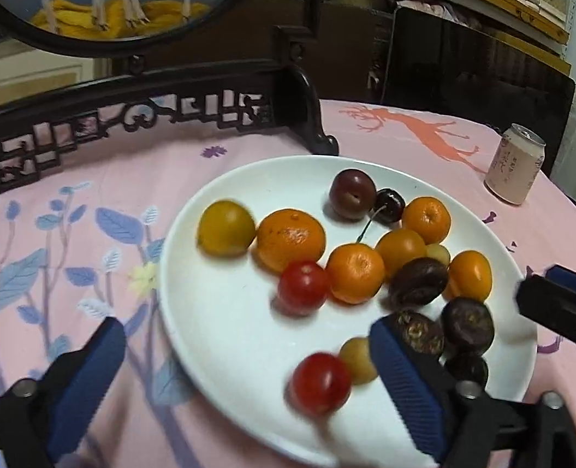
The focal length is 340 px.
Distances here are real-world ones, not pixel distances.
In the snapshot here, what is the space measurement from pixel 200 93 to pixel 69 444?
0.320m

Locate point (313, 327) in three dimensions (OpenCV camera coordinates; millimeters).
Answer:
(16, 56, 196)

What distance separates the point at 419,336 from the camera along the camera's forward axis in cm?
17.0

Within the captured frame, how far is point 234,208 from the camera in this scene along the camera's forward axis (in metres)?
0.210

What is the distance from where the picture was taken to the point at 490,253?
0.241 m

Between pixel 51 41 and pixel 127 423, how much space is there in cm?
28.1

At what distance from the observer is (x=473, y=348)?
170 millimetres

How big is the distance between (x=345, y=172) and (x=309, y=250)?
3.45 inches

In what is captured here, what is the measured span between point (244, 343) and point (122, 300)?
0.082 metres

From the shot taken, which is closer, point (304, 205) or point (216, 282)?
point (216, 282)

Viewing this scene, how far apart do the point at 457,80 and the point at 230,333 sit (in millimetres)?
1184

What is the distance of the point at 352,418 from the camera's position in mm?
153

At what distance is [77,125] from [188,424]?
0.270 meters

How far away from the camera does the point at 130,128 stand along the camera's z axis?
0.948ft

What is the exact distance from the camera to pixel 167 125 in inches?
14.10

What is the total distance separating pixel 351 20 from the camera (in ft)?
2.913

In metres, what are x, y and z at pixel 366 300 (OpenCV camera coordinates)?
(0.051, 0.042, 0.207)

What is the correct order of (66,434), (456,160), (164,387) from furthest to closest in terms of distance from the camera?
(456,160) > (164,387) > (66,434)

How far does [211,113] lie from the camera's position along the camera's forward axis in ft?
1.109

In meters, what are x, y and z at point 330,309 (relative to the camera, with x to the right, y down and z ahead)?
(0.027, 0.047, 0.208)

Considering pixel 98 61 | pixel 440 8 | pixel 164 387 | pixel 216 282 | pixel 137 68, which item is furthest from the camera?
pixel 440 8

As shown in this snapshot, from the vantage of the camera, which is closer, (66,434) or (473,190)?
(66,434)
